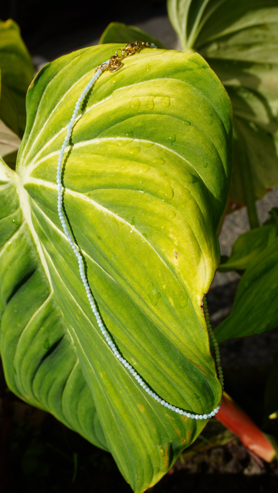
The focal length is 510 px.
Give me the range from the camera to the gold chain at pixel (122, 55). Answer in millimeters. The gold chain at pixel (122, 55) sits about 259 mm away.
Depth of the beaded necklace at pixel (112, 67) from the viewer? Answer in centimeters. It's 25.6 cm away.
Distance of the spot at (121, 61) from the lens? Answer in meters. That's 0.256 m.
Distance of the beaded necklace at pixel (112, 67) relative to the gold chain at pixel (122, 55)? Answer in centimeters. I'd say 0.9 cm.
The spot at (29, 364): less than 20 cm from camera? no
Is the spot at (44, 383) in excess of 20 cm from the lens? yes
